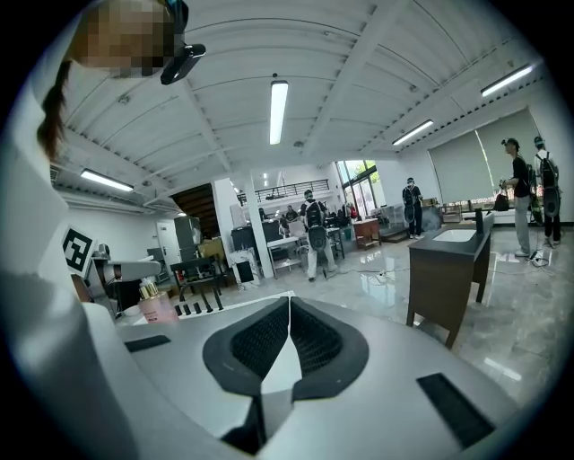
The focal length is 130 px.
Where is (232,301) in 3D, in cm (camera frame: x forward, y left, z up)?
(217.3, 103.0, -127.0)

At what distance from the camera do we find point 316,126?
84.56 inches

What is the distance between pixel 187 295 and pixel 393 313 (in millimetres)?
3930

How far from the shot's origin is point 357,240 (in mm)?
3611

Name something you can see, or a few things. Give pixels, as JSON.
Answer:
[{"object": "dark vanity", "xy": [448, 261]}, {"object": "bottle", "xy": [158, 307]}]

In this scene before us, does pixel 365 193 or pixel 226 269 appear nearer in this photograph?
pixel 226 269

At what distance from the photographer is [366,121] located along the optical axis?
2.191 meters

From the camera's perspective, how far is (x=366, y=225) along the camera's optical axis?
3294 millimetres

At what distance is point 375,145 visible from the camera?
2986 mm

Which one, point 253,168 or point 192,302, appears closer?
point 192,302

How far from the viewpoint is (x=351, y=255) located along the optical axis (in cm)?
327.6

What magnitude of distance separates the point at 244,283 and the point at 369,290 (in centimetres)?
229.5

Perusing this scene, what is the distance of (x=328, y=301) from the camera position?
1.649 metres

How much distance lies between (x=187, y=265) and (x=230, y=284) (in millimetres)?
1135

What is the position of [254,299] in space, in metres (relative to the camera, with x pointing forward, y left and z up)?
(2.138, 0.611, -1.178)

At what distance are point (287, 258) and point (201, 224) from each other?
9.590ft

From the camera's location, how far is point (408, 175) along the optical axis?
3443mm

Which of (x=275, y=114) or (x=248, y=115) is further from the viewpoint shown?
(x=248, y=115)
